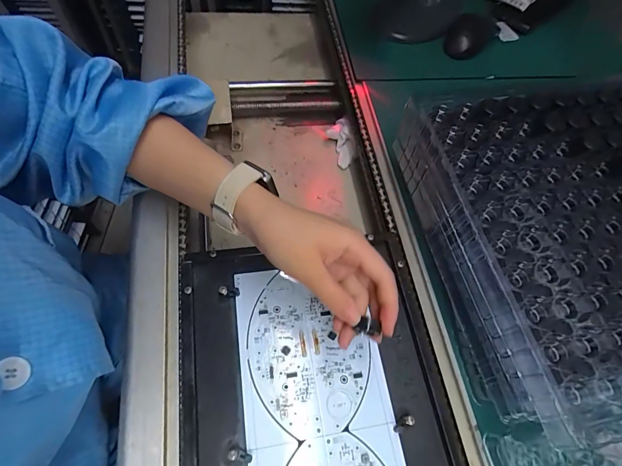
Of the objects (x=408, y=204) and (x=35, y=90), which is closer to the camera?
(x=35, y=90)

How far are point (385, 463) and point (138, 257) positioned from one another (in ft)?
0.994

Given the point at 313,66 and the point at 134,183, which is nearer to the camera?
the point at 134,183

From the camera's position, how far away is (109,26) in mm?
1200

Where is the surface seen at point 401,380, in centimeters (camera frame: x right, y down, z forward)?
(8.7, 14.2, 34.3)

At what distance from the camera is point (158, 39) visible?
52.5cm

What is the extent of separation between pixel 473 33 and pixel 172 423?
2.282ft

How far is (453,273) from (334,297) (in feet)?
0.456

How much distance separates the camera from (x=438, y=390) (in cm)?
34.0

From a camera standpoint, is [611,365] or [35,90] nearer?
[611,365]

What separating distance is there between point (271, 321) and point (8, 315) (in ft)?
0.663

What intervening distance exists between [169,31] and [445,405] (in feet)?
1.956

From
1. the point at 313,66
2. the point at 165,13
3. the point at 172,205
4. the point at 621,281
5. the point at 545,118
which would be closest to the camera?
the point at 621,281

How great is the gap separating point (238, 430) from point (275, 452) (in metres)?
0.037

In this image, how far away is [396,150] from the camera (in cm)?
41.4

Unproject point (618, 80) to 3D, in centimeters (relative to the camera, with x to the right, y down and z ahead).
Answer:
(32.3, -16.1, 37.5)

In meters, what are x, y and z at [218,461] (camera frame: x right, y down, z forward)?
(-0.077, 0.190, 0.296)

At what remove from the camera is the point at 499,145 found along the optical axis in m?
0.328

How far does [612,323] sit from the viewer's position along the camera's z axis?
252mm

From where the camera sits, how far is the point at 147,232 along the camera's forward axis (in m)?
0.375

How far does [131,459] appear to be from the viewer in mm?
281

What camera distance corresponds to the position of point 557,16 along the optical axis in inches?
26.90

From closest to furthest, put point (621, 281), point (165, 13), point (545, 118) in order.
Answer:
point (621, 281) < point (545, 118) < point (165, 13)
